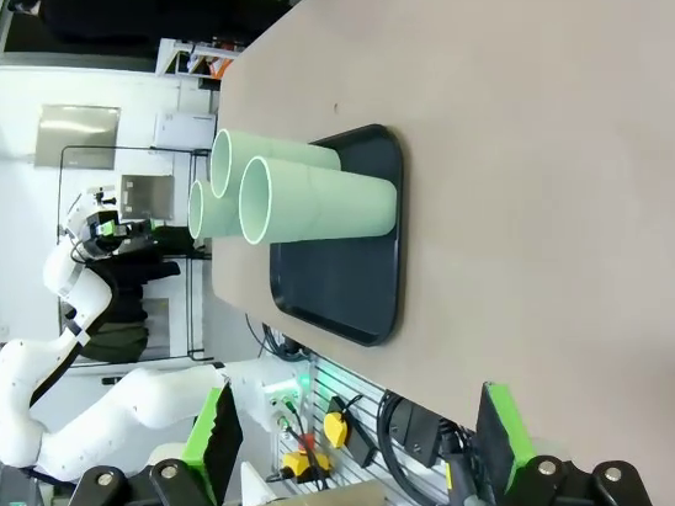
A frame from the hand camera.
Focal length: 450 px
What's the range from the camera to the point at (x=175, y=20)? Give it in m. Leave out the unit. 1.996
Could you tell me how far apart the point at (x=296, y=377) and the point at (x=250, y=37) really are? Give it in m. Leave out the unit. 2.067
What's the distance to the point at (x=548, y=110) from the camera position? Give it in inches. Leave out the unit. 12.9
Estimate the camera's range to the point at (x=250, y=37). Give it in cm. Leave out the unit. 233.0
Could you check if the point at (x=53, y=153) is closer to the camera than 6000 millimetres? Yes.
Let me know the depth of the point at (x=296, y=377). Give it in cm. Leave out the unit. 99.0
